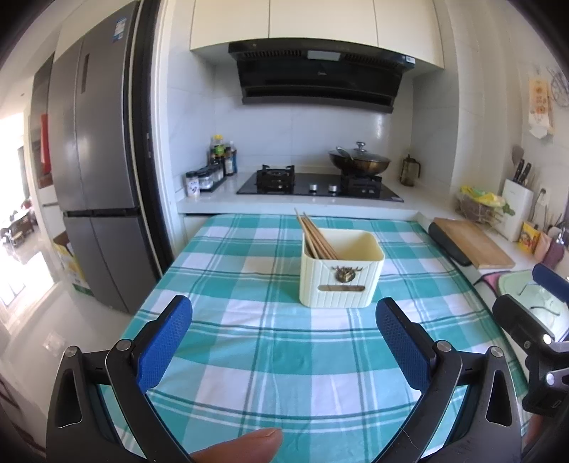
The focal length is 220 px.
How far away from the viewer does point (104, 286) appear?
1.111 metres

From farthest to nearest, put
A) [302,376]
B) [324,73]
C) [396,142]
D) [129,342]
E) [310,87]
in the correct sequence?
[396,142] > [310,87] > [324,73] > [302,376] > [129,342]

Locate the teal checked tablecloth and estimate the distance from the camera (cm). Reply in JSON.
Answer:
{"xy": [284, 356], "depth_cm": 33.8}

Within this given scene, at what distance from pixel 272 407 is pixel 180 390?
5.91 inches

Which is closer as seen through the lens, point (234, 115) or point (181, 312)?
point (181, 312)

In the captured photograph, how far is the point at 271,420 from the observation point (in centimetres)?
23.3

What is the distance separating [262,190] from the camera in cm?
96.7

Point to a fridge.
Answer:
(95, 171)

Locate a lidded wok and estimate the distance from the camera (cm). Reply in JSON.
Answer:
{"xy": [359, 162], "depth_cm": 90.1}

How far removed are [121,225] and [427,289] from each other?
4.047ft

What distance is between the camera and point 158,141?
2.192 feet

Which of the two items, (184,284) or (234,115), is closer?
(184,284)

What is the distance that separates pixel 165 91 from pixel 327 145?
96.1 centimetres

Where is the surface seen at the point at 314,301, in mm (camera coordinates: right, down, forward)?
(65, 134, 432)

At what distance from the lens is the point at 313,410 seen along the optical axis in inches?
9.71

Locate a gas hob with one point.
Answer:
(316, 185)

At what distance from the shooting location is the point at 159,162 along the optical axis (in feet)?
2.320

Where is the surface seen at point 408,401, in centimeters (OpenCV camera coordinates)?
(20.2, 26.5, 23.3)

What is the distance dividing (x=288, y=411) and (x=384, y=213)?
775 mm

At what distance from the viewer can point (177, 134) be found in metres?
0.797

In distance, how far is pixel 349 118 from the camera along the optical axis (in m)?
1.157

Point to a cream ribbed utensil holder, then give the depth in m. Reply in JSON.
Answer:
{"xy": [341, 278], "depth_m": 0.395}
